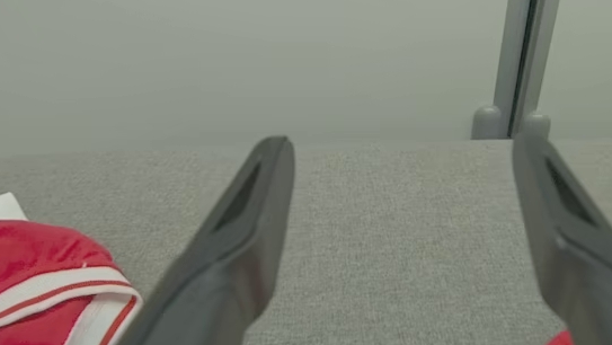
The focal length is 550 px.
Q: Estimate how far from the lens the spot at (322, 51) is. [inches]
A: It's about 28.3 in away.
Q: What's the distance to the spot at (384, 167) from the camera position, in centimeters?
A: Looks like 41.0 cm.
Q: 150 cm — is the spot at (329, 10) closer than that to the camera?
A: Yes.
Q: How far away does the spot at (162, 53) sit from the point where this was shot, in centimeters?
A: I'd say 73.2 cm.
